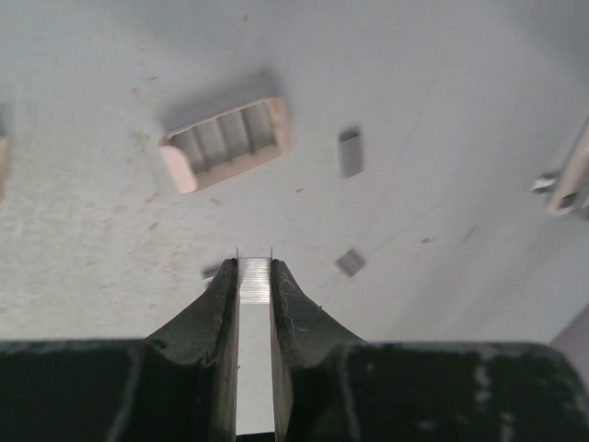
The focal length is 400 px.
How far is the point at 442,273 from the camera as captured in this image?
369mm

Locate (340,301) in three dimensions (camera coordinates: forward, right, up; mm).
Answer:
(331, 37, -67)

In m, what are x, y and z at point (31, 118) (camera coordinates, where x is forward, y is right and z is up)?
(0.164, -0.117, 0.046)

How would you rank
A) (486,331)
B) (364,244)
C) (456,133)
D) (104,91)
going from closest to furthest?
(104,91)
(456,133)
(364,244)
(486,331)

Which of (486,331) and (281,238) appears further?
(486,331)

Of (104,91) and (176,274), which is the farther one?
(176,274)

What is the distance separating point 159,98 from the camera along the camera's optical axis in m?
0.184

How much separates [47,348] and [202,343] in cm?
4.4

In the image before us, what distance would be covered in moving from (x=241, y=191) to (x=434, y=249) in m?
0.191

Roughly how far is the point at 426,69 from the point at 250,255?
156 millimetres

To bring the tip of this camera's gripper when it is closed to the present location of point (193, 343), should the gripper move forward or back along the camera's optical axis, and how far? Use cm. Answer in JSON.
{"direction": "back", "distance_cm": 7.5}

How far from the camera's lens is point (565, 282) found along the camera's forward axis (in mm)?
482

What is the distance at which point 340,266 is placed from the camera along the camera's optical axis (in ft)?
1.006

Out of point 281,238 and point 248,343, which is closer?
point 281,238

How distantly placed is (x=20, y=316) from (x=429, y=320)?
353mm

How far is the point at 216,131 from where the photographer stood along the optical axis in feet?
0.672

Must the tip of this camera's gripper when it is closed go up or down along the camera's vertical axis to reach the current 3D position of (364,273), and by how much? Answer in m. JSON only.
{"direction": "down", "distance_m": 0.023}

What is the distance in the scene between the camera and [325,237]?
282mm

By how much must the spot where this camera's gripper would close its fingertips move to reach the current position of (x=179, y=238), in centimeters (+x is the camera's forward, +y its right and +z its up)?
(8.3, -5.4, 0.8)

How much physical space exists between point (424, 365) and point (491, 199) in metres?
0.340

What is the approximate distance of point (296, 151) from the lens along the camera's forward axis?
0.233 metres

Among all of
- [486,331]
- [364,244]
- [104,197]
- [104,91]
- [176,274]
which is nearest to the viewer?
[104,91]

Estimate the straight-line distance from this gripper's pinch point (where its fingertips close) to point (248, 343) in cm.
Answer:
18.3

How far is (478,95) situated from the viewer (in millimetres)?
268

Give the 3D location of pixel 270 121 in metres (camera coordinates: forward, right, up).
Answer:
(0.214, -0.014, 0.054)

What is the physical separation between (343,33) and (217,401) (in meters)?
0.194

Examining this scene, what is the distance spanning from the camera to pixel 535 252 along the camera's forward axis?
415 millimetres
